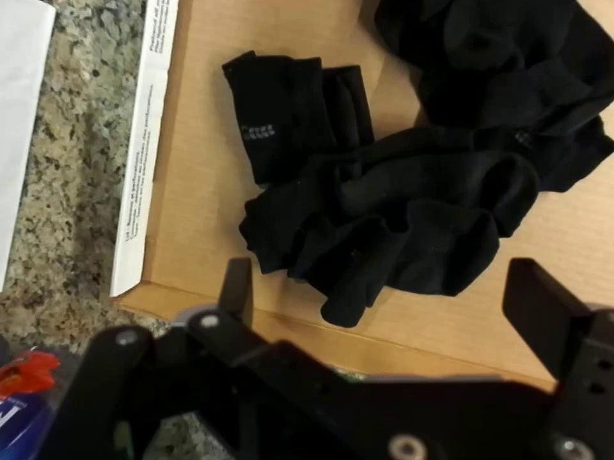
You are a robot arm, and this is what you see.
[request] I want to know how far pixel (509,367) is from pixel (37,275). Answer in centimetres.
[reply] About 38.5 centimetres.
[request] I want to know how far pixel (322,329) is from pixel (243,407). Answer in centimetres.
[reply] About 27.3 centimetres.
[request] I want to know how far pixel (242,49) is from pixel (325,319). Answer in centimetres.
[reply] About 19.7 centimetres.
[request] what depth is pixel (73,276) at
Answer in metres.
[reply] 0.378 metres or so.
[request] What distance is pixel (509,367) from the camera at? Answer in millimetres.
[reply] The camera is 367 millimetres from pixel (509,367).
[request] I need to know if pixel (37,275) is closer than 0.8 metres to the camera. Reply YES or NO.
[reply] YES.
